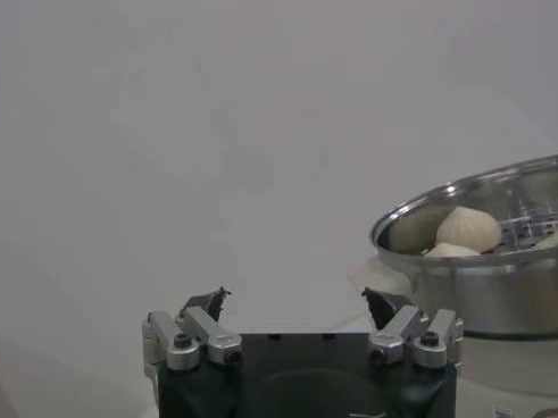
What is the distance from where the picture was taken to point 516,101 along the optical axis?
2.245 ft

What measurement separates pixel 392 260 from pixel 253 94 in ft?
1.270

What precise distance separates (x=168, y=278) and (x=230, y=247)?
0.121m

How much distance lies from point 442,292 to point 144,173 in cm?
49.0

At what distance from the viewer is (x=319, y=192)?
26.25 inches

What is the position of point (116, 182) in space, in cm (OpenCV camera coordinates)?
(-27.1, -4.4, 61.7)

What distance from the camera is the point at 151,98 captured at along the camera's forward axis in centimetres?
60.5

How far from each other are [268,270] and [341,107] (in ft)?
1.035

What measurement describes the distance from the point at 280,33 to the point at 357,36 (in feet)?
0.432

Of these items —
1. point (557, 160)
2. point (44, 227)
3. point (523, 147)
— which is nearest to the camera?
point (557, 160)

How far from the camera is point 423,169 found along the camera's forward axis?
68.5 cm

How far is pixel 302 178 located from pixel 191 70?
257mm

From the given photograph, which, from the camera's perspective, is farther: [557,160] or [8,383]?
[8,383]

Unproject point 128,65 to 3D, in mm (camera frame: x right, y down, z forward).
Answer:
(-240, -229, 592)

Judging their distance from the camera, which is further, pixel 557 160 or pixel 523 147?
pixel 523 147

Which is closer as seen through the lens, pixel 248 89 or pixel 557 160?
pixel 557 160

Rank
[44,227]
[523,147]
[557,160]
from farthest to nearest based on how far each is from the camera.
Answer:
[523,147] > [44,227] > [557,160]

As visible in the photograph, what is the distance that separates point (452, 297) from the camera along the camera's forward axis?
319mm

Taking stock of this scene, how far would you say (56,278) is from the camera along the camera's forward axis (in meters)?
0.627

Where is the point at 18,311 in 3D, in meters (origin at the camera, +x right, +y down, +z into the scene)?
(-0.444, 0.175, 0.626)

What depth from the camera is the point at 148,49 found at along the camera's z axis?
59.2 centimetres

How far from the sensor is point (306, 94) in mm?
636

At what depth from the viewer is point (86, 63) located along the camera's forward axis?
0.584 meters
